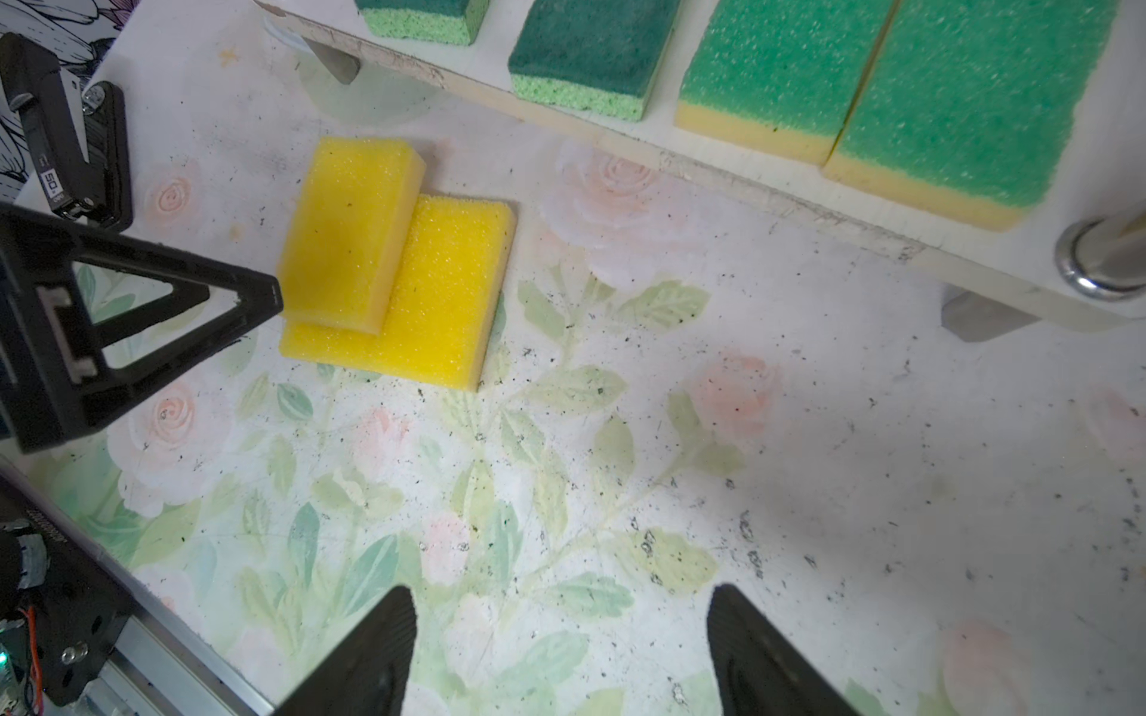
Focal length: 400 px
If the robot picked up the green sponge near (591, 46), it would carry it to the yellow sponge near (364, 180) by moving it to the left in the frame.
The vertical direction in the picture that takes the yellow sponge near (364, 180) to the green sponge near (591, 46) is up.
